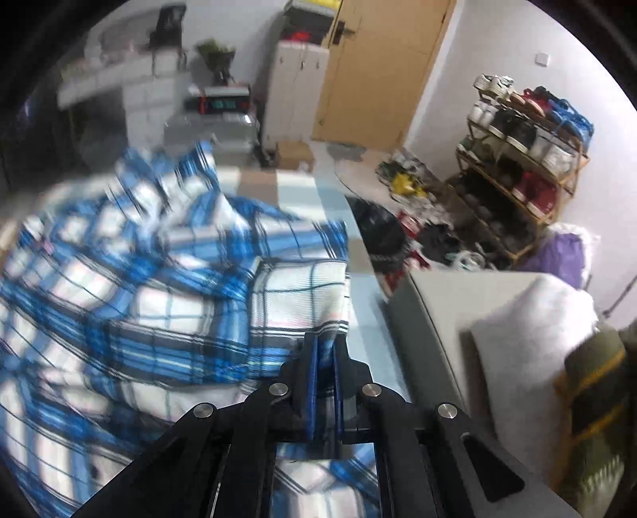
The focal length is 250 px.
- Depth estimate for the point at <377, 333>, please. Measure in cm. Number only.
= 21.7
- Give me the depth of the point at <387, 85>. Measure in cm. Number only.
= 135.5
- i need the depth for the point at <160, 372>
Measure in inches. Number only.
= 4.6
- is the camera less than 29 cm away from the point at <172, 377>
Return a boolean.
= True
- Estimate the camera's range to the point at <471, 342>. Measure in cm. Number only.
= 16.1
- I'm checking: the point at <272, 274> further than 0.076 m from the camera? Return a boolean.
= True
